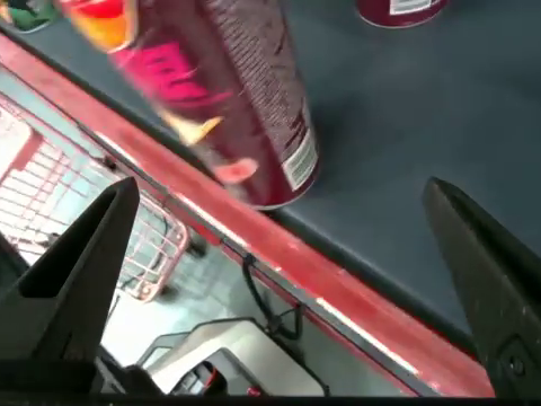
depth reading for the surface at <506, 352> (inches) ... 3
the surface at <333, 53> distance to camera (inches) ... 10
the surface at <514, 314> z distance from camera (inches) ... 3
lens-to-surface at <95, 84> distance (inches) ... 13
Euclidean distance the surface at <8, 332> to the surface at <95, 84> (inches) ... 12
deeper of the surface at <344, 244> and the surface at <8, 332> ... surface at <344, 244>
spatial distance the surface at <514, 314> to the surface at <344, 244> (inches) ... 5
